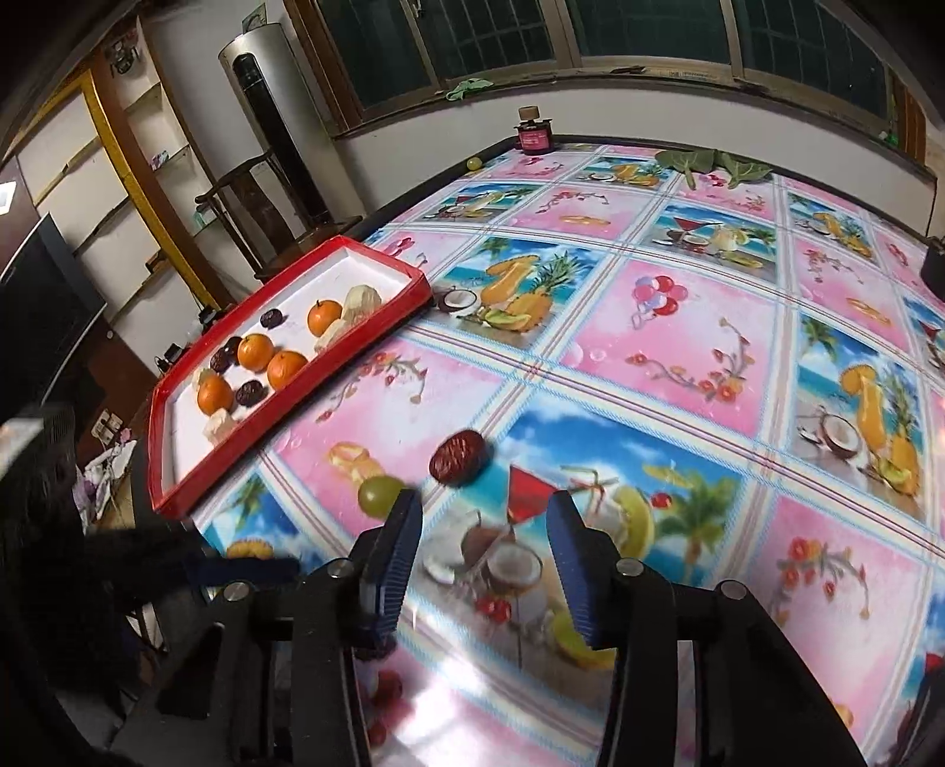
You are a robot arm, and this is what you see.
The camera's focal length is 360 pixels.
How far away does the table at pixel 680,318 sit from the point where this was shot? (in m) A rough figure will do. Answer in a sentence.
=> The distance from the camera to the table at pixel 680,318 is 0.21 metres.
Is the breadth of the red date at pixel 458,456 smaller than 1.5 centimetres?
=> no
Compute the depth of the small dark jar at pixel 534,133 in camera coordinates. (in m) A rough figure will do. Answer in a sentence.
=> The estimated depth of the small dark jar at pixel 534,133 from the camera is 0.48 metres.
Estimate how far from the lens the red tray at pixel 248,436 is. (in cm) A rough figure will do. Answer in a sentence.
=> The camera sees the red tray at pixel 248,436 at a depth of 23 centimetres.
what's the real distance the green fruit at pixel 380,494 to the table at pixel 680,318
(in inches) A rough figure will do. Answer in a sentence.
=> Going straight from the green fruit at pixel 380,494 to the table at pixel 680,318 covers 8 inches.
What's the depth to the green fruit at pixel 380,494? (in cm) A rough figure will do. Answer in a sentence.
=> The green fruit at pixel 380,494 appears at a camera distance of 17 centimetres.
